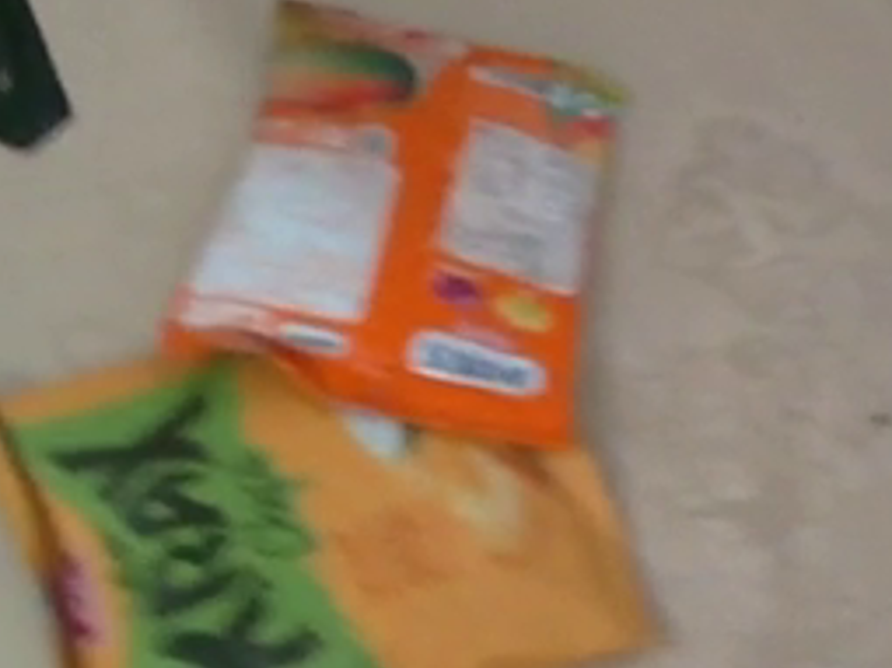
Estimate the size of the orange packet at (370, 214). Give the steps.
True span: about 12.2 cm
Endpoints: (237, 184), (588, 265)
Apparent span = sqrt((588 - 237)^2 + (265 - 184)^2) = 360 px
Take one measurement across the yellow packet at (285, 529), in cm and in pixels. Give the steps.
True span: about 13.7 cm
Endpoints: (58, 621), (490, 448)
Apparent span = sqrt((490 - 58)^2 + (621 - 448)^2) = 465 px
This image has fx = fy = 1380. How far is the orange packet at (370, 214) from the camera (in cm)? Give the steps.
Distance = focal length * true span / apparent span = 1380 * 12.2 / 360 = 46.8 cm
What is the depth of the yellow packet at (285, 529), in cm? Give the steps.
Distance = focal length * true span / apparent span = 1380 * 13.7 / 465 = 40.7 cm
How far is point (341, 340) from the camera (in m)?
0.444
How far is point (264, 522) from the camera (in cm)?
40.9
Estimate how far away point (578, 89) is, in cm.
52.9
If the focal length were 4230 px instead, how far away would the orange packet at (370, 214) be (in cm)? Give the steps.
Distance = focal length * true span / apparent span = 4230 * 12.2 / 360 = 143.3 cm
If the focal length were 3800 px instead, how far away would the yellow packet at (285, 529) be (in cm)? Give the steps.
Distance = focal length * true span / apparent span = 3800 * 13.7 / 465 = 112.0 cm
